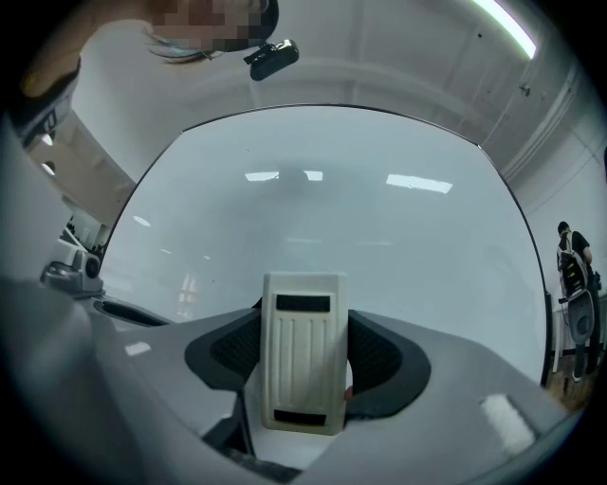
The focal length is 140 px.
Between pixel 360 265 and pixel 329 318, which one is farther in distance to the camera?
pixel 360 265

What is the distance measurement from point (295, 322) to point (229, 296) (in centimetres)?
11.3

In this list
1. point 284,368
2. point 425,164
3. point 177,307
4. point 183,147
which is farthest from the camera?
point 183,147

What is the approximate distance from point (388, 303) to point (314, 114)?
1.571ft

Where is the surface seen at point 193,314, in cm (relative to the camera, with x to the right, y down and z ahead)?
(-14.6, 9.8, 14.9)

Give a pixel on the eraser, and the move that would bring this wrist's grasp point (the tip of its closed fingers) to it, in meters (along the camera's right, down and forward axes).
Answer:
[303,350], offset (0.007, 0.018, -0.028)

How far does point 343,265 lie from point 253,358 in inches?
5.10

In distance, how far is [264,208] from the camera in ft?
0.669

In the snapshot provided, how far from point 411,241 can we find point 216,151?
1.463 feet

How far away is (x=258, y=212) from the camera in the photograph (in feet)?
0.663

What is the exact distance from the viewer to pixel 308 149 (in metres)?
0.256

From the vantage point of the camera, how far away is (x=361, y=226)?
0.183 meters

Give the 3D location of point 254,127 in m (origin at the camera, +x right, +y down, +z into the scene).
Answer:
(-0.134, -0.310, 0.323)

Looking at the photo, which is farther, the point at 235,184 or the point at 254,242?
the point at 235,184

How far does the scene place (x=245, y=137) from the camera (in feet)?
0.992

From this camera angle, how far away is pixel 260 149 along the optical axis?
270 millimetres

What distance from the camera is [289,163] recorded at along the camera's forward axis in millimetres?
241

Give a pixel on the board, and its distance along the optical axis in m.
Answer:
(331, 218), 0.191 m

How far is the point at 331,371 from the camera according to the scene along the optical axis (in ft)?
0.237
